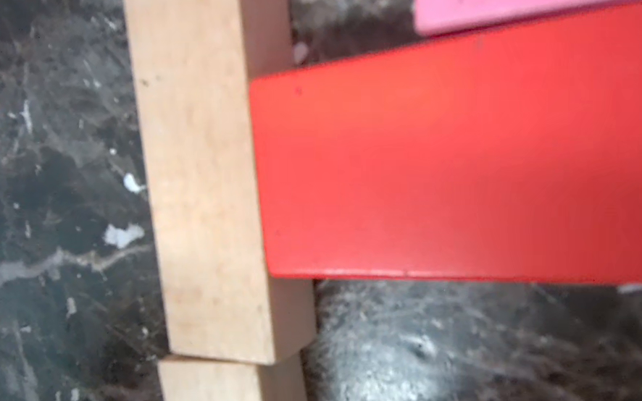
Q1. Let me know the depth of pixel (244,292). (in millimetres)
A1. ~83 millimetres

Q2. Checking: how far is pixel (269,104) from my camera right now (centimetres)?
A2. ~7.7 centimetres

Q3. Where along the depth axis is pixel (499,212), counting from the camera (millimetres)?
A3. ~61 millimetres

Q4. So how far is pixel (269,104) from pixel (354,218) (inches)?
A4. ~0.8 inches

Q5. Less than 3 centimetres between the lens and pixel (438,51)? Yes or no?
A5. no

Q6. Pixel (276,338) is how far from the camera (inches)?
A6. ~3.2 inches

